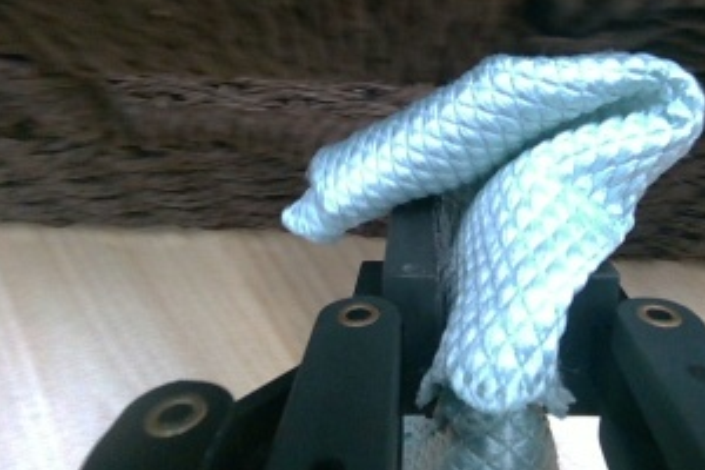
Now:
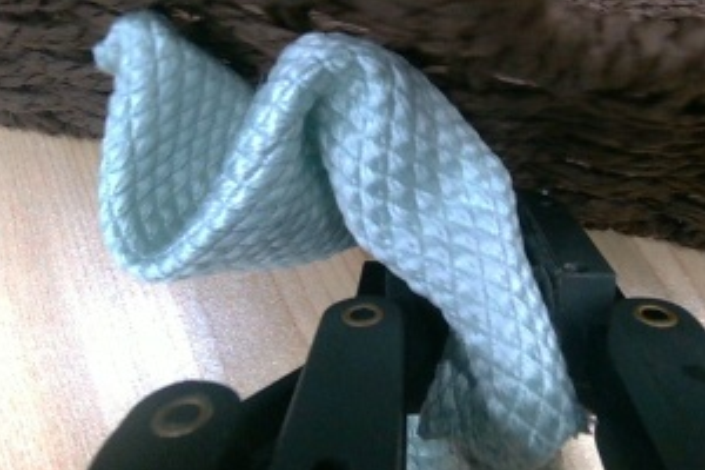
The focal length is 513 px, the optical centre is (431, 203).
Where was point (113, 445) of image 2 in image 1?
on the gripper
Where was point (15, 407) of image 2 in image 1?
out of view
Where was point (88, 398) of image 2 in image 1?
out of view
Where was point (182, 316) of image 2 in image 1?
[6, 339]
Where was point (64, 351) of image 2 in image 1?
out of view
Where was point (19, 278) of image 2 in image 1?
out of view
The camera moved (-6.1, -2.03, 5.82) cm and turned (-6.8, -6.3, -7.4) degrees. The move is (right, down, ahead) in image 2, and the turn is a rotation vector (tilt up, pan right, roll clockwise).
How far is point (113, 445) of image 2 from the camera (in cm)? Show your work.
Match in image 1: it moves with the camera, so can't triangulate
Depth ≈ 5.3 cm
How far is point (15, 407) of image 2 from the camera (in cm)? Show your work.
Match in image 1: out of view, so can't triangulate
Depth ≈ 11.8 cm
